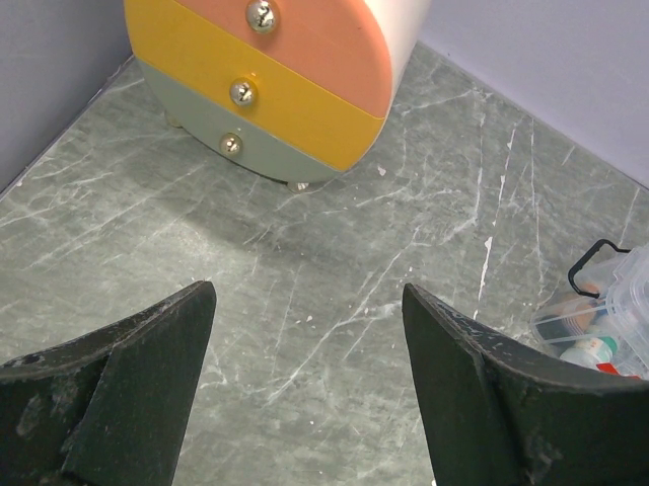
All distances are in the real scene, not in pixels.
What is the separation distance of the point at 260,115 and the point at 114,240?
18.6 cm

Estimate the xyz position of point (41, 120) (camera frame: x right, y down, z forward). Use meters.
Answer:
(-0.281, -0.124, 0.390)

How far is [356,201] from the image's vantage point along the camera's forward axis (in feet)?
1.62

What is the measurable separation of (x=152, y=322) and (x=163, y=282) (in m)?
0.31

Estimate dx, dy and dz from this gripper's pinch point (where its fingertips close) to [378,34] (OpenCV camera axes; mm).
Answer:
(35, -159, 112)

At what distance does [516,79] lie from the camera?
657 millimetres

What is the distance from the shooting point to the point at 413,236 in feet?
1.65

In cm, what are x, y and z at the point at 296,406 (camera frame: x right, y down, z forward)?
(-2.6, 15.7, 38.6)

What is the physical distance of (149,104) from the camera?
1.460ft

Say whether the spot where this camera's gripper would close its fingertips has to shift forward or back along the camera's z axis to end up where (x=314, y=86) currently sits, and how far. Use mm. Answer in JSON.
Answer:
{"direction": "forward", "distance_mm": 157}

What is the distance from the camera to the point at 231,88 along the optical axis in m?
0.33

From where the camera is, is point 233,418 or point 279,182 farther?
point 279,182

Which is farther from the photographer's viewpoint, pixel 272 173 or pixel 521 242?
pixel 521 242

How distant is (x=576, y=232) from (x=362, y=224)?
0.37 metres

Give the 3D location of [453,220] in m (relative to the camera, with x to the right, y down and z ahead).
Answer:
(0.176, -0.034, 0.535)

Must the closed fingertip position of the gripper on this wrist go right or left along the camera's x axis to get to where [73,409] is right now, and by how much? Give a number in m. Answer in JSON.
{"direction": "left", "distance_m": 0.043}

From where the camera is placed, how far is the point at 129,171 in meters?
0.41

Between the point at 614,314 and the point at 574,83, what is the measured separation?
41.5 cm

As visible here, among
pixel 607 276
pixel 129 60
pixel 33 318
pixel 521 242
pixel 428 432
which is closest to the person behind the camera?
pixel 428 432

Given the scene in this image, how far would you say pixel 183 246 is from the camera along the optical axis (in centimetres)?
40.3

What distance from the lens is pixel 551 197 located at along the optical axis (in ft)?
2.03

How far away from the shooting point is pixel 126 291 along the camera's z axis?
1.217ft

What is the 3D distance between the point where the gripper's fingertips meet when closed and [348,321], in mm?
293

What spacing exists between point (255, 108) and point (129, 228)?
0.17m

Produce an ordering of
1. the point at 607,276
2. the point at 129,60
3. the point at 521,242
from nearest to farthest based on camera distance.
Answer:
the point at 607,276 < the point at 129,60 < the point at 521,242

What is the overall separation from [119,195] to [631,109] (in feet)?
2.48

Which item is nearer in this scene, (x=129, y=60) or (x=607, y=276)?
(x=607, y=276)
